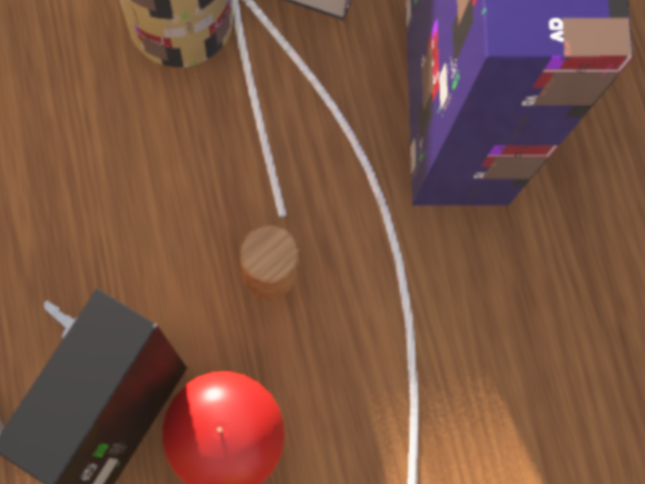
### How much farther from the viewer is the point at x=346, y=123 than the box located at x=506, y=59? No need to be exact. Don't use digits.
Twenty-two centimetres

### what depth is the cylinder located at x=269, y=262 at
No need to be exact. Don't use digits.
Fifty-seven centimetres

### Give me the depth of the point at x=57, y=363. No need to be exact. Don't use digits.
Forty-three centimetres

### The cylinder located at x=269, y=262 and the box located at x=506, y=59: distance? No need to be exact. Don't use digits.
Twenty-one centimetres

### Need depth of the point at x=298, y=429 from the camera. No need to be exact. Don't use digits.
Sixty centimetres

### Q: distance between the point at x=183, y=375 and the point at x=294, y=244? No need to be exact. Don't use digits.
Twelve centimetres

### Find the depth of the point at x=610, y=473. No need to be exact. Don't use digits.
Sixty centimetres

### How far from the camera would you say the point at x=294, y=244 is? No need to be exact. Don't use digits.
Fifty-seven centimetres

